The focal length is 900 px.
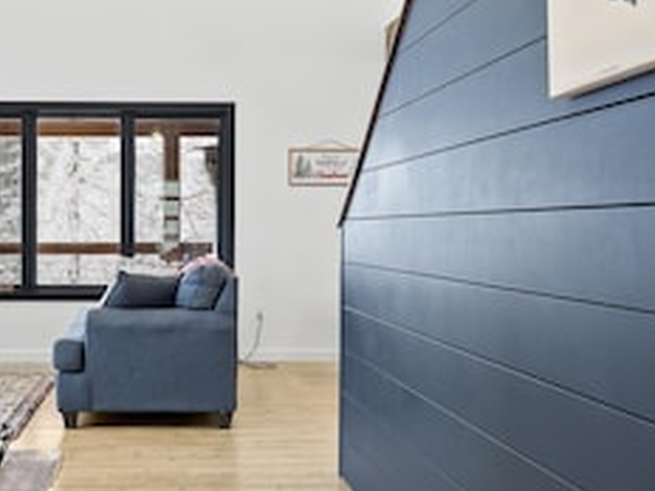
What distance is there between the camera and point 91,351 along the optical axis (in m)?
4.76

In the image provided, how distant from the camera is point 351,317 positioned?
12.4ft

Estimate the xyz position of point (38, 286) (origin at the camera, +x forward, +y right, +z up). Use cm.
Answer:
(725, -243, -35)

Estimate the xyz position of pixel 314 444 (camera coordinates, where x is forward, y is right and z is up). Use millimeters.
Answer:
(4615, -85, -1004)

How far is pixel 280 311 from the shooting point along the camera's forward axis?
7583 millimetres

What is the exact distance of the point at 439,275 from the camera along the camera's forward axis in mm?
2754

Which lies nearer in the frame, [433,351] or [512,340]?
[512,340]

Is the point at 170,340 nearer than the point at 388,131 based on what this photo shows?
No

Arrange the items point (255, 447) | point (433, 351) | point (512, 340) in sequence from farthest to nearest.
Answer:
point (255, 447), point (433, 351), point (512, 340)

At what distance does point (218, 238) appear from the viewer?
24.9ft

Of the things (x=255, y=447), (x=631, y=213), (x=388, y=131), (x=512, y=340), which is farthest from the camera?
(x=255, y=447)

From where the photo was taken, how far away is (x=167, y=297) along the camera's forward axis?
509 cm

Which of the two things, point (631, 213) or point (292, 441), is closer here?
point (631, 213)

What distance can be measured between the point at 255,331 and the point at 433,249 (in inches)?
191

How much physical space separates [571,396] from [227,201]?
579 centimetres

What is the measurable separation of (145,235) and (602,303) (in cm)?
600

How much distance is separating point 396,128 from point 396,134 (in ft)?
0.07

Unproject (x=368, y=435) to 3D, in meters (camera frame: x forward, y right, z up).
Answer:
(3.55, 0.14, -0.73)

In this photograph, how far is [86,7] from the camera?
7214 mm

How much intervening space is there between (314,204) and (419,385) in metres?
4.80

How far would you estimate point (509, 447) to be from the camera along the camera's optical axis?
2.27 m

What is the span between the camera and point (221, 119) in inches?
296

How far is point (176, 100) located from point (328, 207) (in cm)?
156
